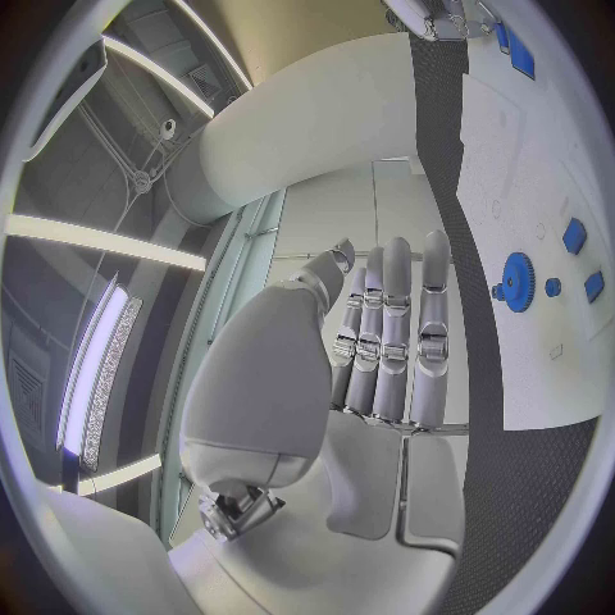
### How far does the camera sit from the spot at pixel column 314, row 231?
I'd say 1414 millimeters.

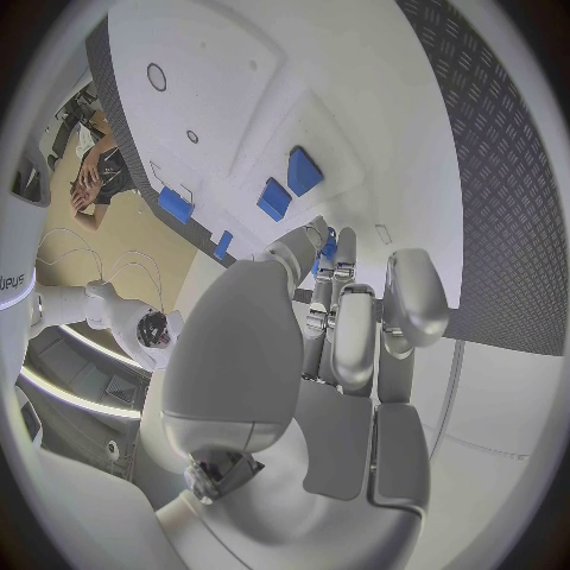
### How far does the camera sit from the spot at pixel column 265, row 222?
I'd say 186 millimeters.

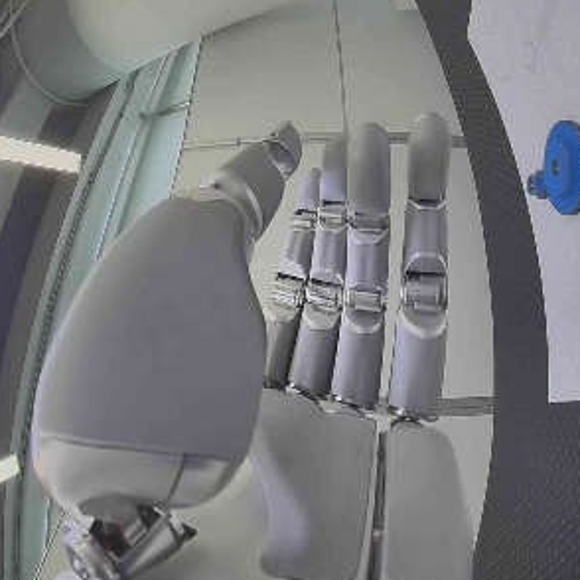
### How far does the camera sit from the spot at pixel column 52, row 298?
I'd say 1069 millimeters.

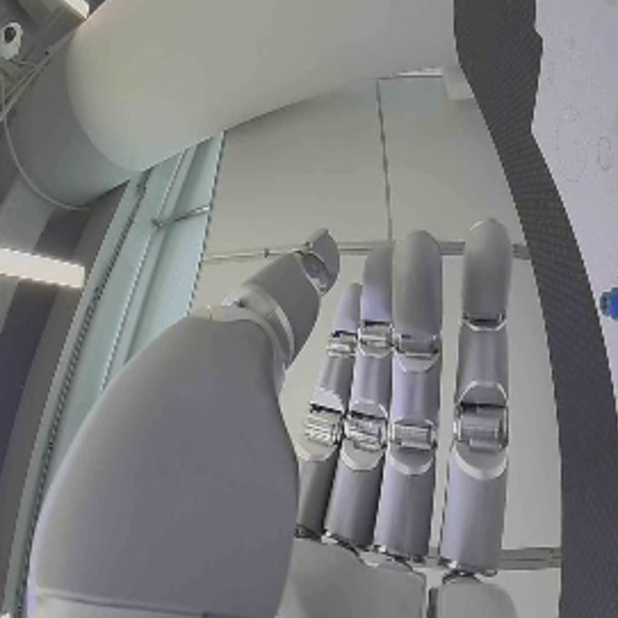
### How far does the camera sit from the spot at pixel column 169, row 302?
I'd say 1582 millimeters.

